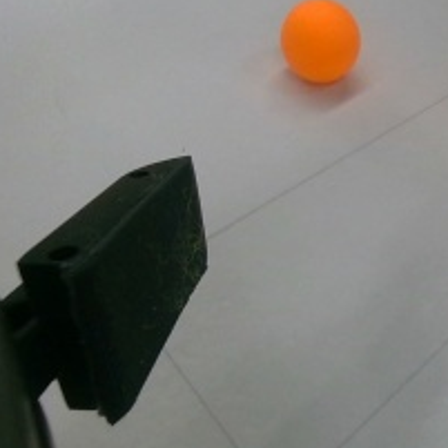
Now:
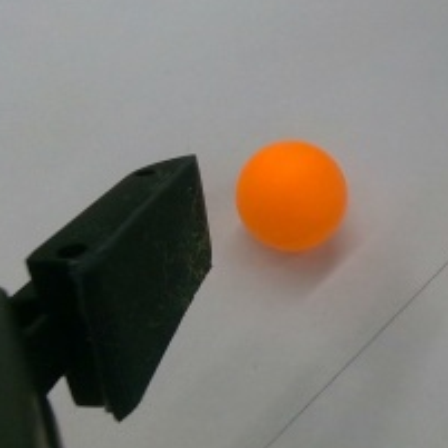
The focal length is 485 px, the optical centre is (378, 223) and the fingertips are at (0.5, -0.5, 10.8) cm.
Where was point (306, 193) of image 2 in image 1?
[331, 38]
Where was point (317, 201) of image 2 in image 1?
[339, 45]
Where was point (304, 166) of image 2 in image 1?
[330, 14]
